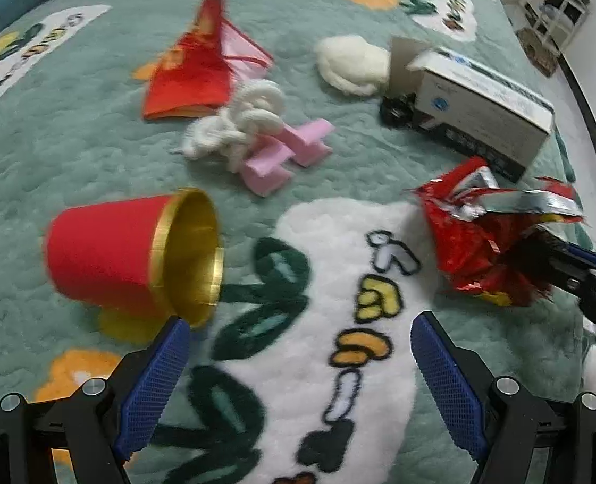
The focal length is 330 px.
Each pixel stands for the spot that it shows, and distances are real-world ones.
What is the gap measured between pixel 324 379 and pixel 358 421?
29 mm

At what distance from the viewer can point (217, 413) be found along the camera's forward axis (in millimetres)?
148

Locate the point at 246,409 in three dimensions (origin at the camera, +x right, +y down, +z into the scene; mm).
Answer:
(-26, 85, 150)

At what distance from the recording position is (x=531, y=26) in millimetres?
1855

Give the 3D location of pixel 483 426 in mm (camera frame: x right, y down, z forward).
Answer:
(43, 43, 58)

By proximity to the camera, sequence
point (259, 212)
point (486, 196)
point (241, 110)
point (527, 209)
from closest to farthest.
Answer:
1. point (527, 209)
2. point (486, 196)
3. point (241, 110)
4. point (259, 212)

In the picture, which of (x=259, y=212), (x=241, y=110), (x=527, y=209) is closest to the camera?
(x=527, y=209)

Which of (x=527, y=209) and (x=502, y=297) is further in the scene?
(x=502, y=297)

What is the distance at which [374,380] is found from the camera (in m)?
0.16

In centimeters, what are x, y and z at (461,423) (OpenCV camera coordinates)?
(4.1, 4.6, 6.6)

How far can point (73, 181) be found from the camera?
0.20 metres

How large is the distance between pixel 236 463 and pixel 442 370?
11.9 centimetres

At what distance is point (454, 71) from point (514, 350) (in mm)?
190

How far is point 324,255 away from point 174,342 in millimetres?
107

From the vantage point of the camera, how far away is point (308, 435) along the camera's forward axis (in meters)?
0.14

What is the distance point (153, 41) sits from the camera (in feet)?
0.95

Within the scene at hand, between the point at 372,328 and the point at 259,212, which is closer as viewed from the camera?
the point at 372,328

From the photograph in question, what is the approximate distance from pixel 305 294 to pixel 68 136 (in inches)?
9.35

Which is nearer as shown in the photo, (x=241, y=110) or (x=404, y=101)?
(x=241, y=110)

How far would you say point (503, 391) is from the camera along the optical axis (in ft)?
0.21

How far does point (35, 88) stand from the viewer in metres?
0.25

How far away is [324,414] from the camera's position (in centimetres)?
15.0

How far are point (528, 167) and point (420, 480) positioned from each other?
220mm
